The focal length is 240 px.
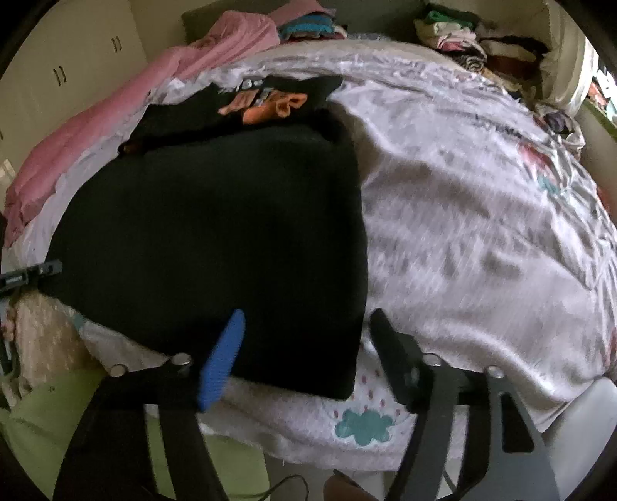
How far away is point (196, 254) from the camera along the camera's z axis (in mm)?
151

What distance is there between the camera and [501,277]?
11.7cm

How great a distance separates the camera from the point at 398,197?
6.17 inches

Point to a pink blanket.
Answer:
(96,127)

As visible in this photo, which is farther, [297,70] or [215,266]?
[297,70]

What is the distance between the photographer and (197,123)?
264 millimetres

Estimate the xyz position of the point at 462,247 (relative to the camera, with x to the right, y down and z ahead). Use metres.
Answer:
(0.105, -0.004, 0.134)

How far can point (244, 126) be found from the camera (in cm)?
24.3

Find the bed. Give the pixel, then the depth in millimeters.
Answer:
(481, 231), 137 millimeters

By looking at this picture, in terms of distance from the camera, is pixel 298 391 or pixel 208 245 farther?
pixel 208 245

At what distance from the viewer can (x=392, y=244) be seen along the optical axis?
144 millimetres

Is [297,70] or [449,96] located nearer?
[449,96]

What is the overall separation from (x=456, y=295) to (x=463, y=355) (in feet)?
0.121

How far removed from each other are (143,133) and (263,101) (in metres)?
0.204

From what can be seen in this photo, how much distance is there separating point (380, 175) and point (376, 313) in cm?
9.7

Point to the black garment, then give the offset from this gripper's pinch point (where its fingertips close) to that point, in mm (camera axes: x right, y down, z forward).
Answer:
(216, 239), offset (-63, -46, 25)

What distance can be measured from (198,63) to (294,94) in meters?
0.899

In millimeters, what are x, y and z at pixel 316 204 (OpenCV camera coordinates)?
(6, -31, 153)

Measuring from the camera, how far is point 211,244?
0.152 metres

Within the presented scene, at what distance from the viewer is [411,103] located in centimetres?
27.8
